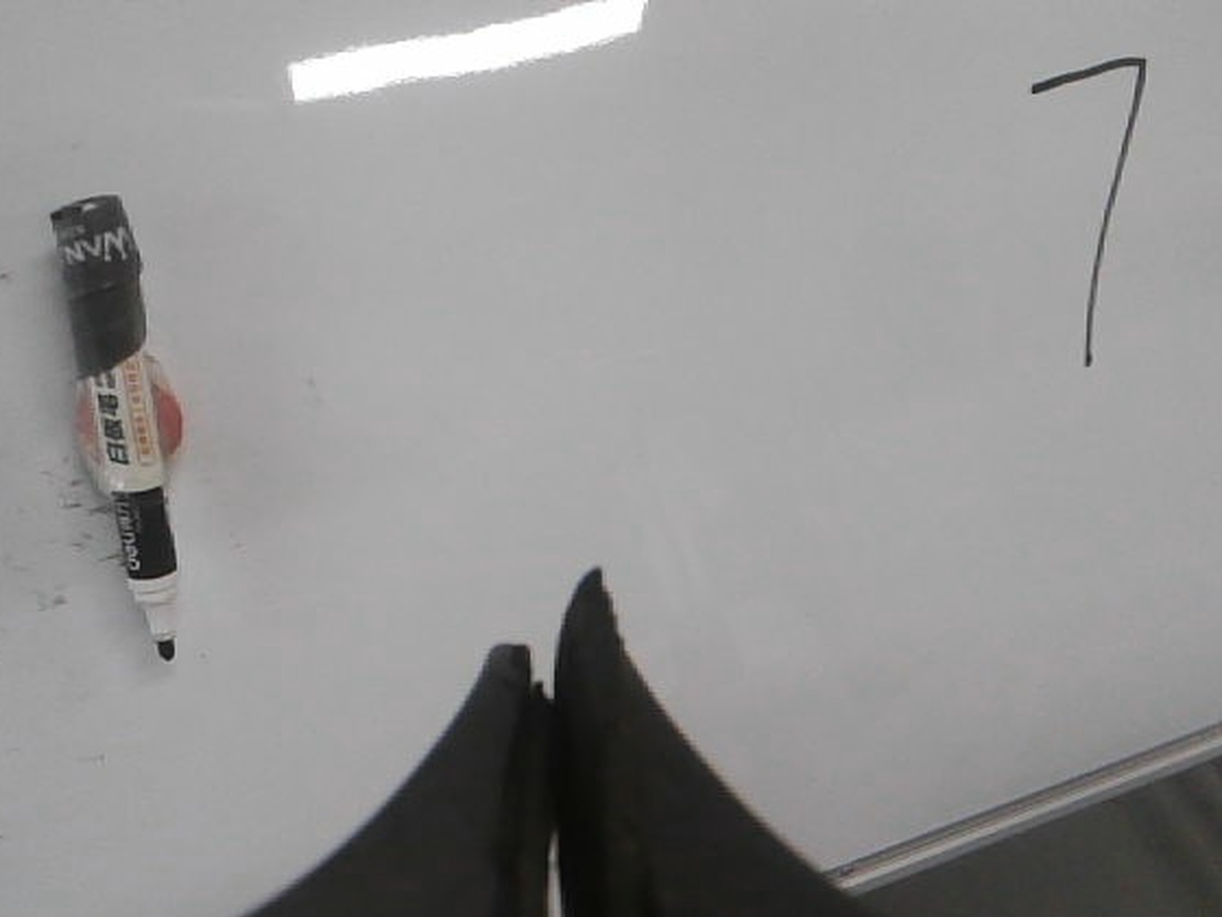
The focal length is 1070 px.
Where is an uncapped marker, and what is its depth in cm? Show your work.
Location: (121, 418)
Opposite edges: (91, 197), (150, 634)
Size in the image = sqrt((150 - 91)^2 + (634 - 197)^2) = 441 px
Physical size: about 12.9 cm
Distance from the camera = focal length * physical size / size in the image = 1070 * 12.9 / 441 = 31.3 cm
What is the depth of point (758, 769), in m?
0.434
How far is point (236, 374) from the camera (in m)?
0.335
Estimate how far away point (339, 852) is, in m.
0.078
